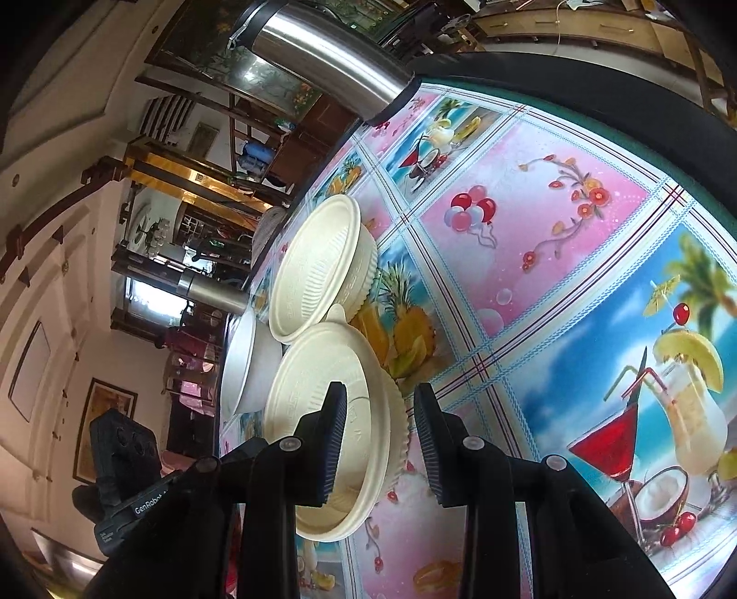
**Please tell me the depth of pixel [283, 138] as seen from the camera. [inches]**
99.8 inches

**Has pixel [424, 240] got more than 6 inches of space between it and the camera? (yes/no)**
Yes

**Which one's further back, pixel [348, 149] or pixel [183, 158]?**
Pixel [183, 158]

**Say the depth of pixel [266, 135]. [inches]**
106.0 inches

**Which is farther out, pixel [381, 315] or pixel [507, 348]?**
Pixel [381, 315]

